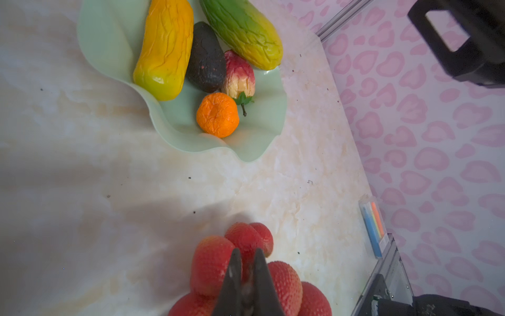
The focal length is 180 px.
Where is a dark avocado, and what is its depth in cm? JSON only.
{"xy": [206, 73], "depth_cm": 19.7}
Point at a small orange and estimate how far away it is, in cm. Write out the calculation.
Location: (218, 119)
Edges: (200, 105), (238, 124)
Size in the image = sqrt((238 - 200)^2 + (124 - 105)^2) = 42 px
Physical size ≈ 4.9 cm
Depth = focal length * physical size / size in the image = 180 * 4.9 / 42 = 21.0 cm
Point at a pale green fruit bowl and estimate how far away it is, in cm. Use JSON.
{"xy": [111, 22], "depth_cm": 14.0}
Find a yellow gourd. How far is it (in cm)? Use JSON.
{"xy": [162, 64], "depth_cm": 16.2}
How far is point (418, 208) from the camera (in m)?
0.55
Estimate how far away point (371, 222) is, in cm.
46.7
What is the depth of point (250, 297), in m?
0.07
